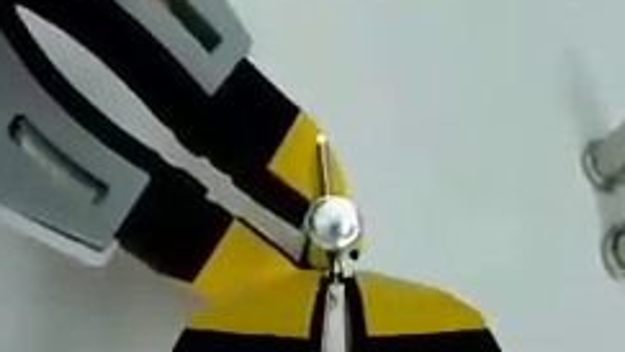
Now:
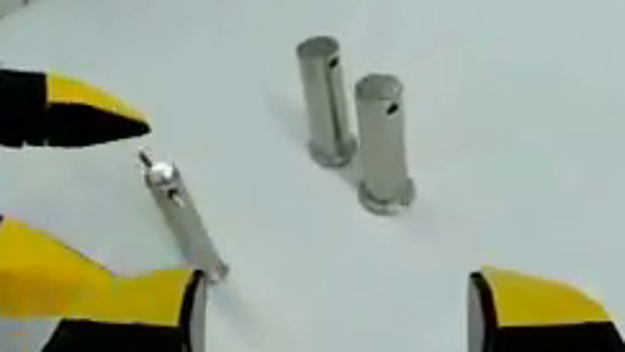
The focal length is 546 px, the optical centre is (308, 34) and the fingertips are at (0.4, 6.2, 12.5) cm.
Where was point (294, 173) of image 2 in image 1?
[557, 167]
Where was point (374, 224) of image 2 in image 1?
[602, 280]
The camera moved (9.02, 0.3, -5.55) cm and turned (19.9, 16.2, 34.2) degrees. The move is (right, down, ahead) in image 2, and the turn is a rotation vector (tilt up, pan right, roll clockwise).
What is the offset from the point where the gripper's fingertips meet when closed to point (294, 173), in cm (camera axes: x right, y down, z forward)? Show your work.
Match in image 1: (557, 167)
Lens distortion: too large to triangulate
Depth ~ 26.6 cm
Right of the camera = (x - centre x) * depth / focal length = (294 - 308) * 26.6 / 546 = -0.7 cm
Down from the camera = (y - centre y) * depth / focal length = (173 - 34) * 26.6 / 546 = 6.8 cm
From the fingertips = (right, down, depth) - fingertips = (-0.7, 6.8, 26.6) - (0.4, 6.2, 12.5) = (-1.1, 0.6, 14.1) cm
Between the fingers? no
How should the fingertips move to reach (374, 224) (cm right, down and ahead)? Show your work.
Match in image 1: (602, 280)
Lens distortion: too large to triangulate
Depth ~ 23.2 cm
Right of the camera ~ 2.9 cm
Down from the camera ~ 8.5 cm
From the fingertips = (right, down, depth) - fingertips = (2.9, 8.5, 23.2) - (0.4, 6.2, 12.5) = (2.5, 2.3, 10.7) cm
Between the fingers? no
